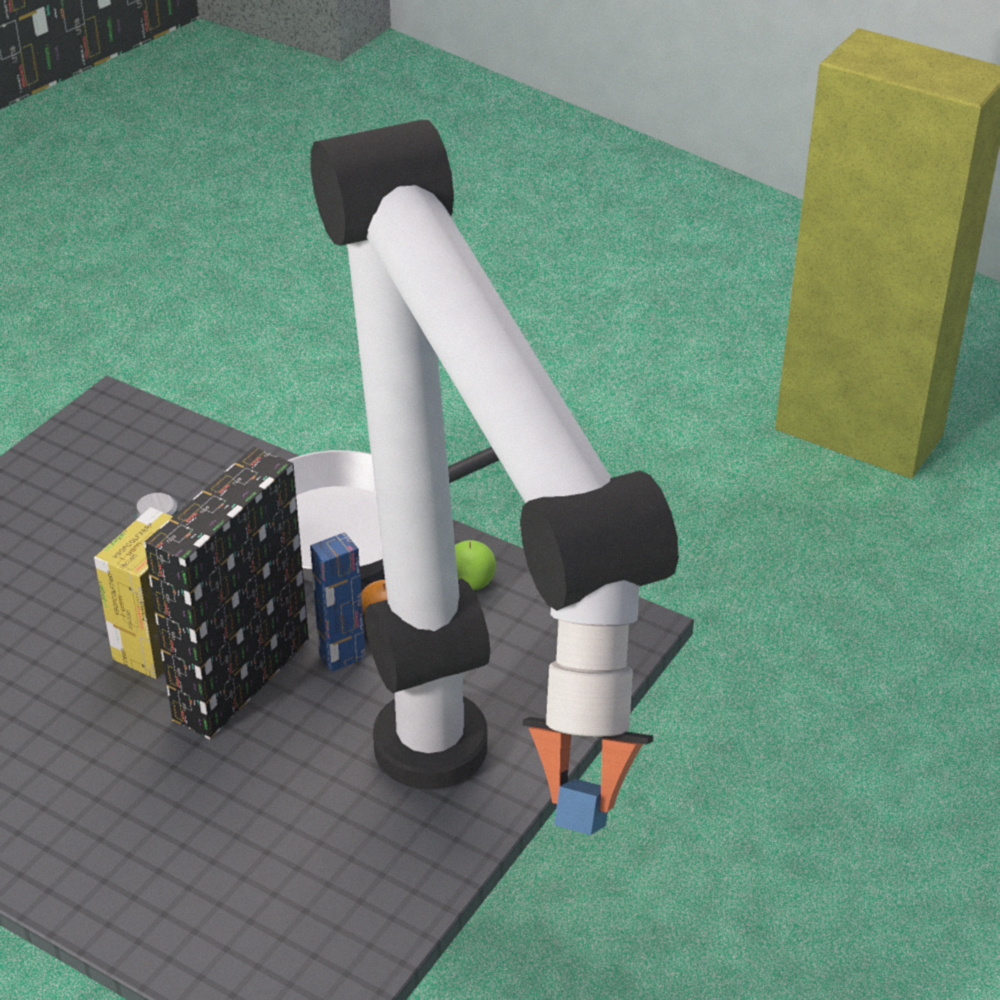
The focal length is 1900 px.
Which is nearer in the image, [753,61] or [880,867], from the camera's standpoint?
[880,867]

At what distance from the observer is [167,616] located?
212.4cm

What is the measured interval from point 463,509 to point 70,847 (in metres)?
1.638

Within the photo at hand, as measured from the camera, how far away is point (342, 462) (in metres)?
2.567

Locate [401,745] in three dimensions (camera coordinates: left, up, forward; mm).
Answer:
(113, -281, 2173)

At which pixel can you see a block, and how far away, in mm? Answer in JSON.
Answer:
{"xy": [580, 807], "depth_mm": 1705}

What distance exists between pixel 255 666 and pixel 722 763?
114.0 centimetres

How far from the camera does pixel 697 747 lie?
10.437ft

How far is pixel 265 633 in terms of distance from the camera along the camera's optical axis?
225.0 centimetres

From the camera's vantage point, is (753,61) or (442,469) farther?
(753,61)

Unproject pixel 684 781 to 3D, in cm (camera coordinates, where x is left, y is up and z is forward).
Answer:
(-30.4, -46.3, 312.4)

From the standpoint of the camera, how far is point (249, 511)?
83.53 inches

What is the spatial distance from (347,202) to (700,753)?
1.645 meters

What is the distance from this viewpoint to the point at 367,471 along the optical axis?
2563 millimetres

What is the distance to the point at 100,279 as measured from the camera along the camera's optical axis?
424.7 cm

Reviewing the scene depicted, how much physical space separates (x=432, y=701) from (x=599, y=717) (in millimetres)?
463

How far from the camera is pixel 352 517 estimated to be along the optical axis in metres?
2.524

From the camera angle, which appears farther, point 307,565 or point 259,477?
point 307,565
